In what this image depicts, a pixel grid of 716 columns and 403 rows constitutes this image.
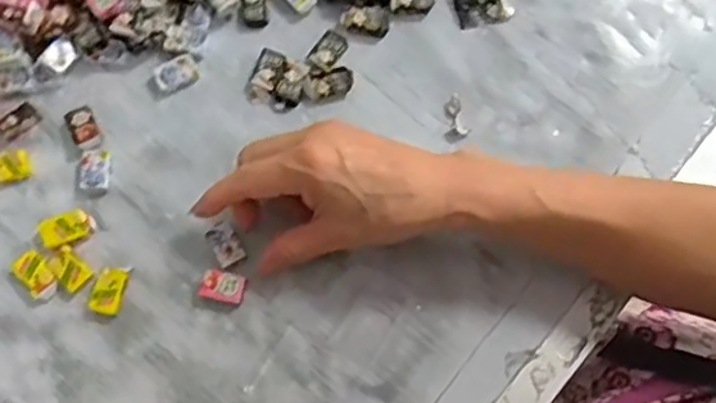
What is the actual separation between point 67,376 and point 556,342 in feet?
0.955

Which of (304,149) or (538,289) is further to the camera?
(538,289)

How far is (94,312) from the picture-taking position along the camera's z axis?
1.415ft

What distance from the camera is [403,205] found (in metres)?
0.387

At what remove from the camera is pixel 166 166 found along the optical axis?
18.30 inches

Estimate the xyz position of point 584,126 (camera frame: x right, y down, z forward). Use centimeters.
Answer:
(14.5, -4.8, 46.7)

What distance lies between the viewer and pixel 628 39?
48.0cm

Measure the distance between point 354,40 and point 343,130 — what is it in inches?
3.91

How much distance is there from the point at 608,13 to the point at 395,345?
26.1 centimetres

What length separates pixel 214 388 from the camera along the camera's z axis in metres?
0.427

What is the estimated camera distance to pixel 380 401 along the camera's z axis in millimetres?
426

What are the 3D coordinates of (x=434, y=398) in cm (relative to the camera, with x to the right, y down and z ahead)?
(4.5, 11.5, 42.6)

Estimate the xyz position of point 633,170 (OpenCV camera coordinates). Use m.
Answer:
(0.175, -0.020, 0.463)

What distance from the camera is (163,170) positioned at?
1.523ft

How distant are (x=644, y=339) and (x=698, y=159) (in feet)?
0.398

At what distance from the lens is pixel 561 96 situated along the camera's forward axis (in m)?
0.470

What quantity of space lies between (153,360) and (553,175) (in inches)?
10.10

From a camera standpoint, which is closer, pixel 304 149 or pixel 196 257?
pixel 304 149

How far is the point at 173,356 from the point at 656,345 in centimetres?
30.6

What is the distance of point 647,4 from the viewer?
488 mm

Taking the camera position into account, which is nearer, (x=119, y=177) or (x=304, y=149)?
(x=304, y=149)
